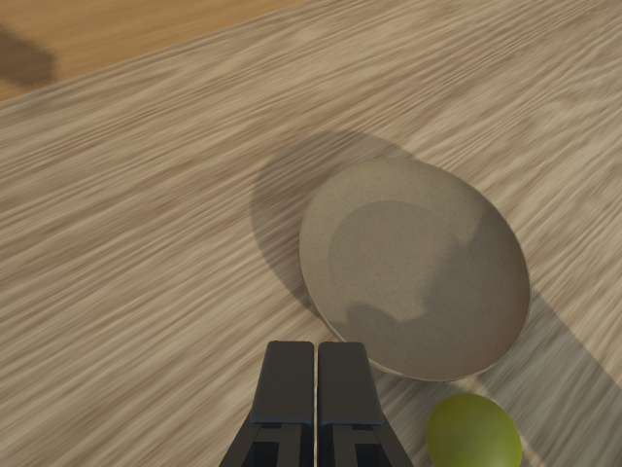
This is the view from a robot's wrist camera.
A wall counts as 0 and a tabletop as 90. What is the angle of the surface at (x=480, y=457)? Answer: 61°
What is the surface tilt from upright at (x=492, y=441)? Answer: 83°
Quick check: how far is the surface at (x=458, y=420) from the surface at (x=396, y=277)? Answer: 0.083 m
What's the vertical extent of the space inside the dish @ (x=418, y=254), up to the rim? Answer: 0.019 m
